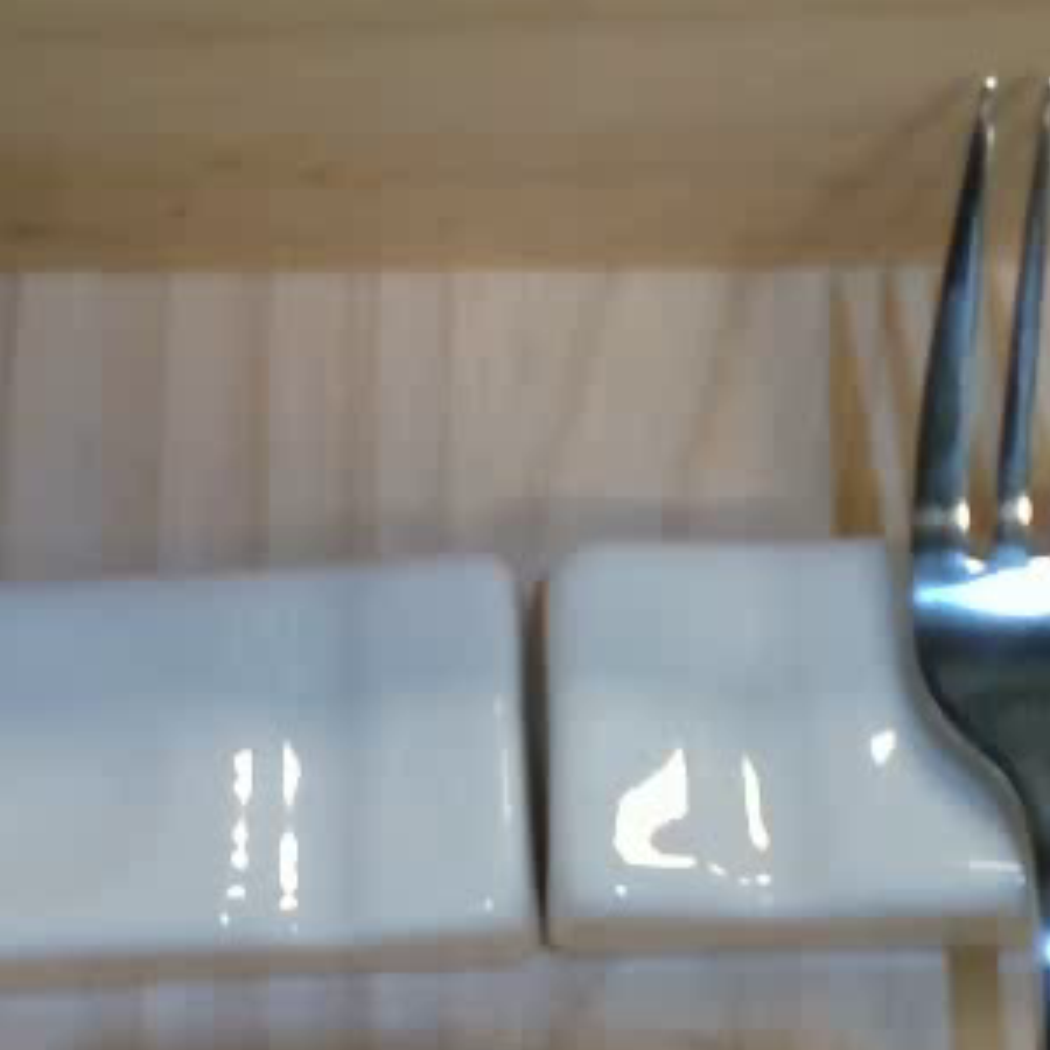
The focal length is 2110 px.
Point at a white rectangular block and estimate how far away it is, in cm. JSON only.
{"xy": [250, 768], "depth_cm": 21.9}
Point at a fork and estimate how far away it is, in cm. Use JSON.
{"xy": [1044, 645], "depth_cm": 21.3}
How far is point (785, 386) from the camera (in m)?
0.244
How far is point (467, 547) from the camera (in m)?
0.241
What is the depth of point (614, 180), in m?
0.222
